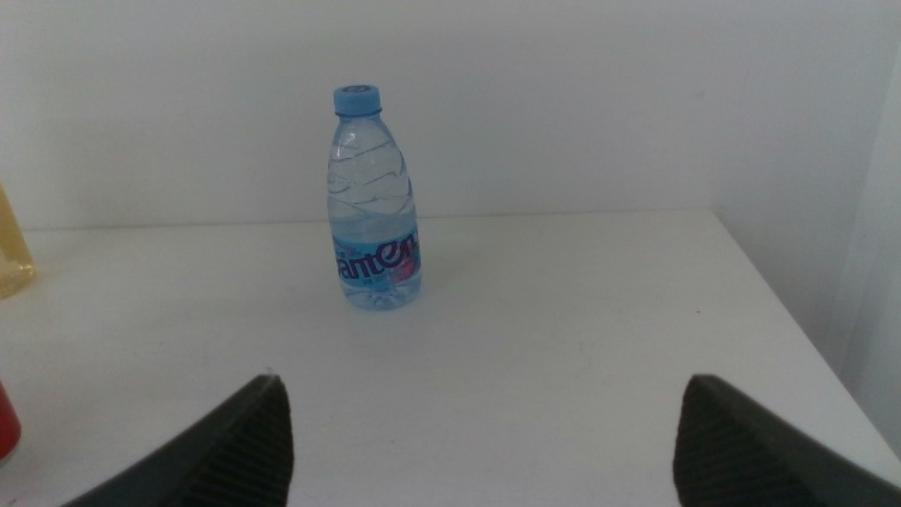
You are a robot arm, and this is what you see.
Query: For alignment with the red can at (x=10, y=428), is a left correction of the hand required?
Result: Yes
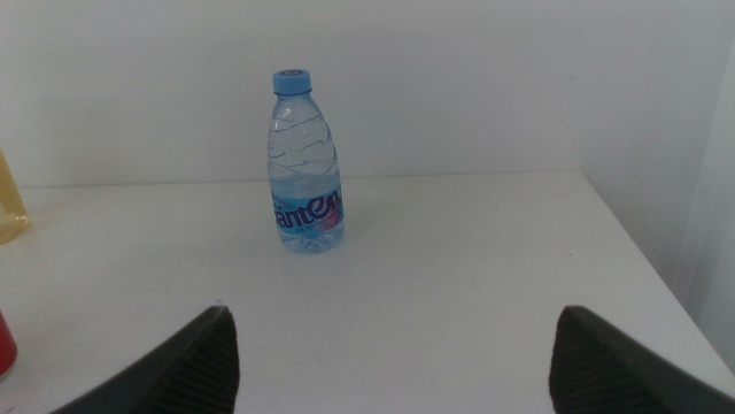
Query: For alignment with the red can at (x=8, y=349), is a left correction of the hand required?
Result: Yes
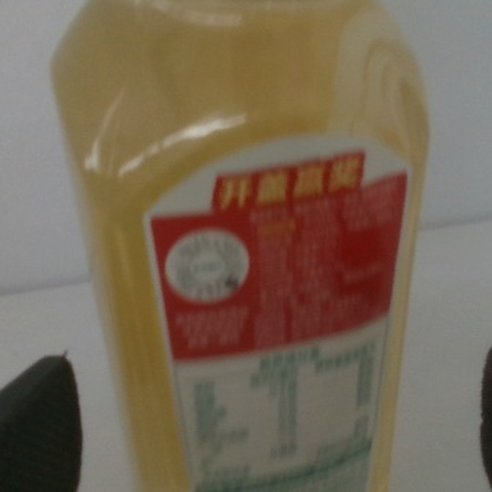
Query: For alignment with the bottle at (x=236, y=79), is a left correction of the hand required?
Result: Yes
